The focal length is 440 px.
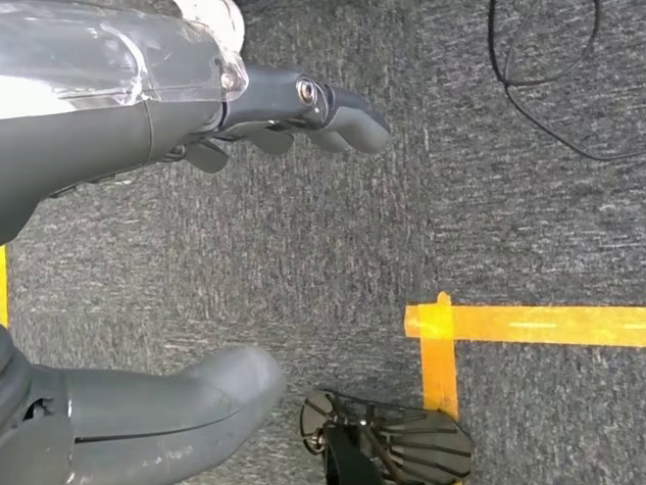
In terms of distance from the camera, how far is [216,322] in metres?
0.657

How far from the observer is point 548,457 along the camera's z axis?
49.4 cm

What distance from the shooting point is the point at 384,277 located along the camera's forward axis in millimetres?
571

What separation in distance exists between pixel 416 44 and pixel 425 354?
39.3 centimetres

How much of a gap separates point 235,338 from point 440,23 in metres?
0.509

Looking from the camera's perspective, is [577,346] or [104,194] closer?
[577,346]

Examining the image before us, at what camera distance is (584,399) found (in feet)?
1.595

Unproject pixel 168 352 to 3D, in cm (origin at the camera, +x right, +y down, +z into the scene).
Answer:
(-24.8, 17.7, 69.0)

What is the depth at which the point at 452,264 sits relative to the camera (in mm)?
543

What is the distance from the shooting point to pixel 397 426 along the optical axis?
0.521 metres

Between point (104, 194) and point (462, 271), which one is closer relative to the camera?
point (462, 271)

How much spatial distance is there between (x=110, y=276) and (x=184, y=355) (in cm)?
20.7

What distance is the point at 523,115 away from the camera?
1.724 ft

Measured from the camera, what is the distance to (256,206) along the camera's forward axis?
25.42 inches

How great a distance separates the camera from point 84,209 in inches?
30.71

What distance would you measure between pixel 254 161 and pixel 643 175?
1.542 feet

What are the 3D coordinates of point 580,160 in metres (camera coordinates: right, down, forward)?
(0.280, -0.090, 0.502)

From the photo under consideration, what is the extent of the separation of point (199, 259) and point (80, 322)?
29.3 centimetres

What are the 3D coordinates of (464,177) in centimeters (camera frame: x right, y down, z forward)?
(16.9, -7.9, 54.4)

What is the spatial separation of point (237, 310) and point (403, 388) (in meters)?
0.256

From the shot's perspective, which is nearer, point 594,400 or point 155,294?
point 594,400
